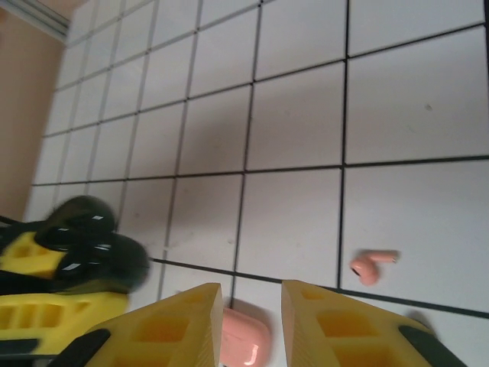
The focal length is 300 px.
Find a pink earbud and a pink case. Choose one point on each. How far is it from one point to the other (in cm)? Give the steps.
Pink earbud: pixel (364, 267), depth ≈ 21.5 cm
Pink case: pixel (245, 342), depth ≈ 24.6 cm
Gap in the image plane ≈ 11.0 cm
Depth gap = 24.6 - 21.5 = 3.1 cm
Total distance = √(gap in the image plane² + depth gap²) = √(11.0² + 3.1²) = 11.4 cm
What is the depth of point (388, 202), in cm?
22.7
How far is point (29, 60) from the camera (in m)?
0.658
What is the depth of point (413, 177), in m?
0.221
